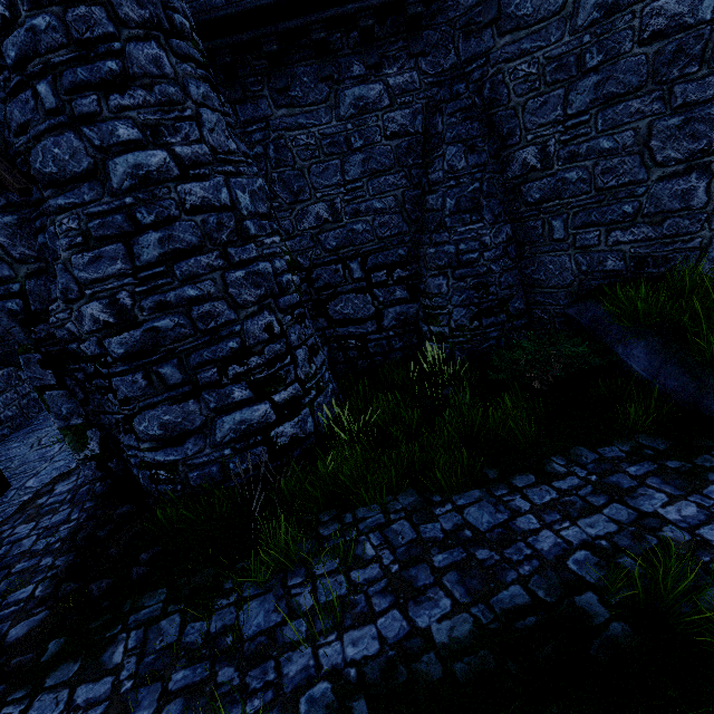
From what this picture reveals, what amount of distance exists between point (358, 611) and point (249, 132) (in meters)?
9.22

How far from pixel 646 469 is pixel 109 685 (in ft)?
20.8

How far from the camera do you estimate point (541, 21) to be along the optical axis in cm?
658

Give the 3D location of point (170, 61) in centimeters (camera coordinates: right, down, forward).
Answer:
(-281, -444, 537)

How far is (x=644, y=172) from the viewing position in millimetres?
6457

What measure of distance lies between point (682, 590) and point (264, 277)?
6.24 metres

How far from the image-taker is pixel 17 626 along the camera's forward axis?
14.0 feet

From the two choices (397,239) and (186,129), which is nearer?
(186,129)

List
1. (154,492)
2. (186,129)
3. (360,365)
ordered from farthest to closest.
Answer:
1. (360,365)
2. (154,492)
3. (186,129)

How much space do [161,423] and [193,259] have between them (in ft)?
9.09

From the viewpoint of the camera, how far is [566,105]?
6812 mm

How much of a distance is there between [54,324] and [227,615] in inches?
206

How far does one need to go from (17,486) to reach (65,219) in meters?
6.31

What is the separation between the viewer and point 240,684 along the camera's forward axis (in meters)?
3.21

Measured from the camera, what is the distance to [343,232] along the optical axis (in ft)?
29.1

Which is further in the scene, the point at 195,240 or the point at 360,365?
the point at 360,365

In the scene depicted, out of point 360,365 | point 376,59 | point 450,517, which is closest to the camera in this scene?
point 450,517

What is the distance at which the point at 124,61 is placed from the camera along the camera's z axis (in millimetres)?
5027

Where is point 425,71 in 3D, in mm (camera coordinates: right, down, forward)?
(1501, -6238, 7812)

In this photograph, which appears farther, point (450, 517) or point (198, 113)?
point (198, 113)

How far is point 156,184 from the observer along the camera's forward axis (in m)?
5.23

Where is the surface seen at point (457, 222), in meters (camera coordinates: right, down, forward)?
(2.24, -2.98, 7.91)

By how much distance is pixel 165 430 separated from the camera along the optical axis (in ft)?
19.8
